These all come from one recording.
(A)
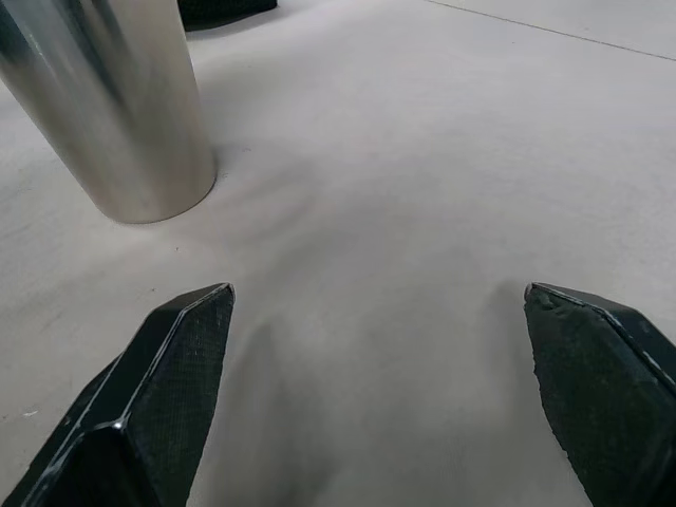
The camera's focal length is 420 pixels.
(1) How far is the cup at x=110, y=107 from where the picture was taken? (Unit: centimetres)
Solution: about 12.3 cm
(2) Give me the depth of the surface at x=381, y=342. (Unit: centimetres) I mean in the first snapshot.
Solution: about 11.5 cm
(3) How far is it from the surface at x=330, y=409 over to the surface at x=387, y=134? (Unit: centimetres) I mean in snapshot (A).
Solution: about 12.8 cm
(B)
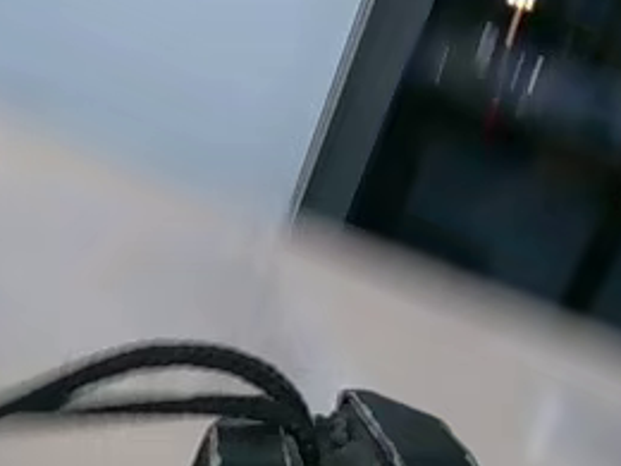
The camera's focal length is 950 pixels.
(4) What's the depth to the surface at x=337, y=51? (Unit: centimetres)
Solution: about 78.8 cm
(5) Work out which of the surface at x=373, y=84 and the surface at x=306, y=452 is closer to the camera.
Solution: the surface at x=306, y=452
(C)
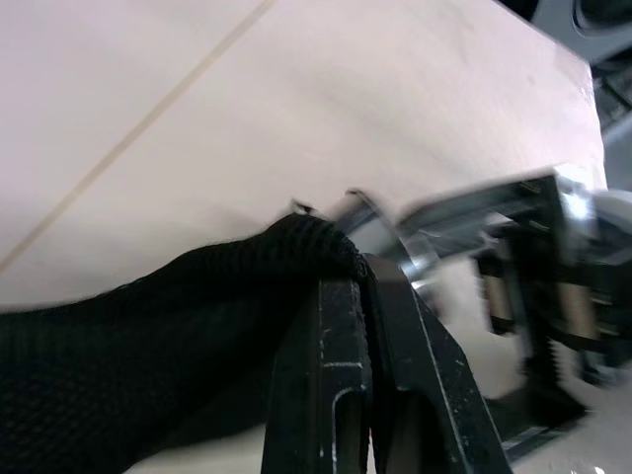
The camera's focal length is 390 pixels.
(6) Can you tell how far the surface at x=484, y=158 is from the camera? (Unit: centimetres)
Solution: about 35.1 cm
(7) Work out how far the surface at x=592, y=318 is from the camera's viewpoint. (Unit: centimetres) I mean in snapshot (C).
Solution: about 11.7 cm
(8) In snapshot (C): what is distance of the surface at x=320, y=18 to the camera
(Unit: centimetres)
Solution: about 36.2 cm
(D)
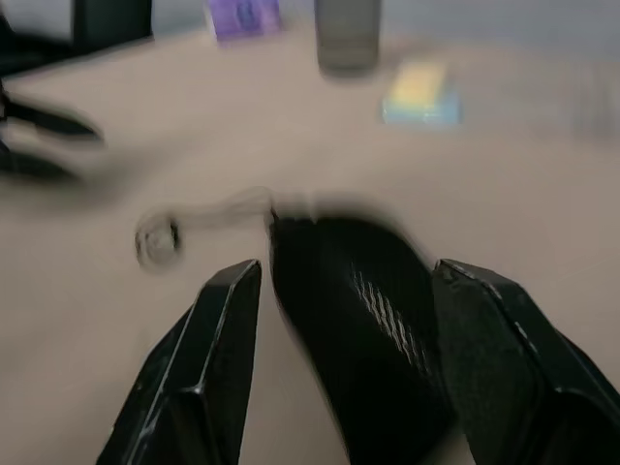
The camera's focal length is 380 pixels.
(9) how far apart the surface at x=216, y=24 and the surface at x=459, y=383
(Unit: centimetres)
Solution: about 74.5 cm
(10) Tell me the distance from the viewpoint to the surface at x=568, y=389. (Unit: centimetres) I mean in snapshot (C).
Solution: about 13.4 cm
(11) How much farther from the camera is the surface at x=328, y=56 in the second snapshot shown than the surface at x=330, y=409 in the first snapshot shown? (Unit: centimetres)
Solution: 68.7 cm
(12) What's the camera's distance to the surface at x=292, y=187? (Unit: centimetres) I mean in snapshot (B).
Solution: about 81.8 cm
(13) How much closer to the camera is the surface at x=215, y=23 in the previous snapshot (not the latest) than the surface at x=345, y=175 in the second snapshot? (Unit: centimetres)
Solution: 50.0 cm
